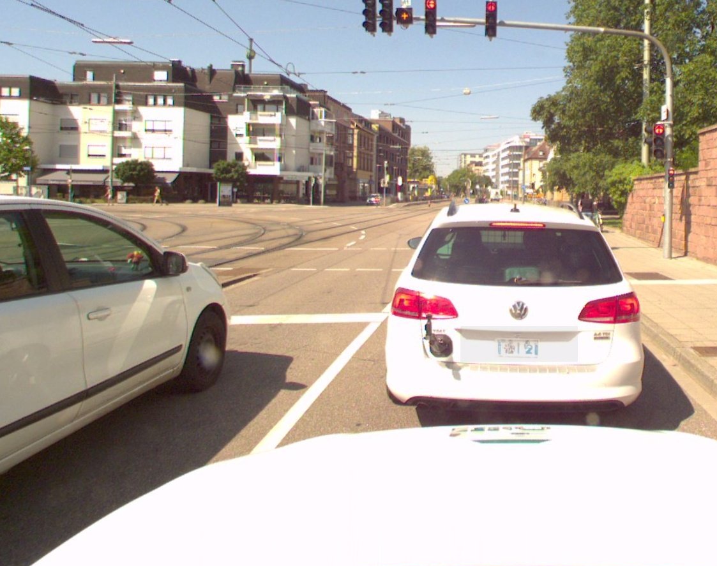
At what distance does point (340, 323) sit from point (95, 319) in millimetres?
3787

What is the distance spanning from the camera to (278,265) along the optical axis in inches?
540

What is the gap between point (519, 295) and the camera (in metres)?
3.65

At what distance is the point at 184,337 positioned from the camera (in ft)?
16.1

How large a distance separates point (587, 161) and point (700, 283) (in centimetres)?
2932

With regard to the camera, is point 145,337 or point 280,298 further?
point 280,298

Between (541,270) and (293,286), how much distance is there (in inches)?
282

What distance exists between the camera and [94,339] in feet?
12.9

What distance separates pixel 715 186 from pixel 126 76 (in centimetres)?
7183

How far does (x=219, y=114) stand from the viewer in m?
74.2

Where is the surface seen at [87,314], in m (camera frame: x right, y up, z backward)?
(-1.44, -0.14, -3.90)

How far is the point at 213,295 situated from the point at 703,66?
18694 millimetres

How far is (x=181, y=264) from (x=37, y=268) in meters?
1.16

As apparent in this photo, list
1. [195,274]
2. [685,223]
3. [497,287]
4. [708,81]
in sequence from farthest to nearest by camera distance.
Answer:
[708,81] → [685,223] → [195,274] → [497,287]

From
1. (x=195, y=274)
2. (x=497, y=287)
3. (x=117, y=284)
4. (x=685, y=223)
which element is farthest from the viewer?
(x=685, y=223)

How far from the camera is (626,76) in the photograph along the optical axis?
22565mm

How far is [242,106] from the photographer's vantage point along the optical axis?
7542 cm

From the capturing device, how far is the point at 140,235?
4.64m

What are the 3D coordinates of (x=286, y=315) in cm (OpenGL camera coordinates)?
(-80, -36, -816)

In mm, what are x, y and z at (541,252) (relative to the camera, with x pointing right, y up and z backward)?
(1129, 178, -3680)

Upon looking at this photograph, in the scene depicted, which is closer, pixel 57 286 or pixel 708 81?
pixel 57 286

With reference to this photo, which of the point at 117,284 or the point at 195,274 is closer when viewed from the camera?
the point at 117,284

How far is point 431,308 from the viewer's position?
3971 mm
